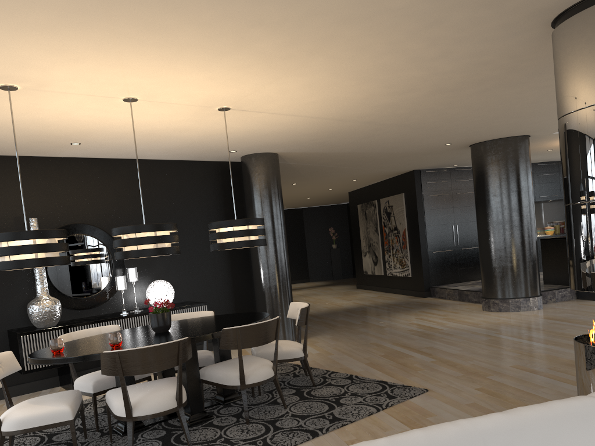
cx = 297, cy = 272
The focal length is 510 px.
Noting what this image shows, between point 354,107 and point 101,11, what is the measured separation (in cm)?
301

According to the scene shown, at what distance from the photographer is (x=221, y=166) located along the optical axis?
24.8 feet

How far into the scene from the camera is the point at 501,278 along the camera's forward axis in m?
8.18

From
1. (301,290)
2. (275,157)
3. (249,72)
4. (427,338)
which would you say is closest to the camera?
(249,72)

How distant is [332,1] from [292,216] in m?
15.8

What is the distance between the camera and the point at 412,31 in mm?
3424

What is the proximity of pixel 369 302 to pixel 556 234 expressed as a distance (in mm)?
4858

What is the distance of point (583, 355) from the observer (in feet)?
11.5

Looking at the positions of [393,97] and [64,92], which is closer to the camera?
[64,92]

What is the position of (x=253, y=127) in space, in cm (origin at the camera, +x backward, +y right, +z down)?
(-568, -49, -160)

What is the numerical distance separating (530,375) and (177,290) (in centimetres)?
454

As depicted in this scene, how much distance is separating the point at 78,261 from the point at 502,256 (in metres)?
6.22

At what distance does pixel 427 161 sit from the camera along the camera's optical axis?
32.2ft

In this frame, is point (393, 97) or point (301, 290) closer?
point (393, 97)

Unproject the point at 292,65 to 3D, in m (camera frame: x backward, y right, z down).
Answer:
(-3.85, -0.04, -1.55)

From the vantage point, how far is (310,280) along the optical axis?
1885cm

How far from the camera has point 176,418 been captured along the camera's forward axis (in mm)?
4384

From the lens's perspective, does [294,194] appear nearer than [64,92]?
No

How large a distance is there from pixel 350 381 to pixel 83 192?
4.00 meters

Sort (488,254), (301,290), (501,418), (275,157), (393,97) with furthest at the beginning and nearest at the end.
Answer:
(301,290)
(488,254)
(275,157)
(393,97)
(501,418)

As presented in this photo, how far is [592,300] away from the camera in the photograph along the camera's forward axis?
8.45 m

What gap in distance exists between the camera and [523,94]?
540 centimetres

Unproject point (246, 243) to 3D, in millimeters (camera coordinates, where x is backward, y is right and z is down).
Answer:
(-4642, -460, -258)
